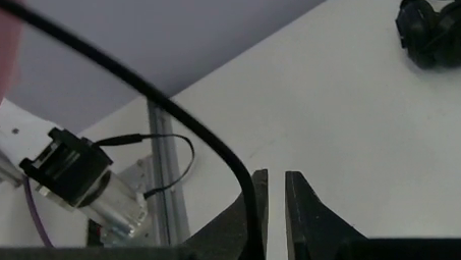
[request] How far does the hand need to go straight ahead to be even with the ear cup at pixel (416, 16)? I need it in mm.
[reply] Estimated 341 millimetres.
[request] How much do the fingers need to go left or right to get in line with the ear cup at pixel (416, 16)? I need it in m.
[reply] Should be 0.175 metres right.
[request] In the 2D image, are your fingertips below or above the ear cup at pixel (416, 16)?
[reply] In the 2D image, the fingertips are below the ear cup at pixel (416, 16).
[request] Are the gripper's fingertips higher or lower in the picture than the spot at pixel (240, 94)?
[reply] In the picture, the gripper's fingertips appear lower than the spot at pixel (240, 94).
